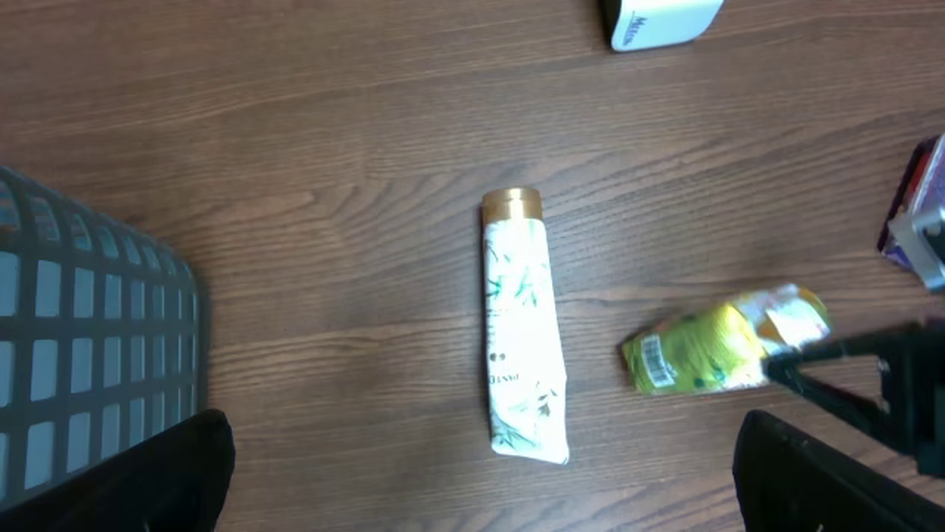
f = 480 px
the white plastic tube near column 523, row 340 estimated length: 20.1 centimetres
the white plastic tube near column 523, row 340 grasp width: 5.3 centimetres
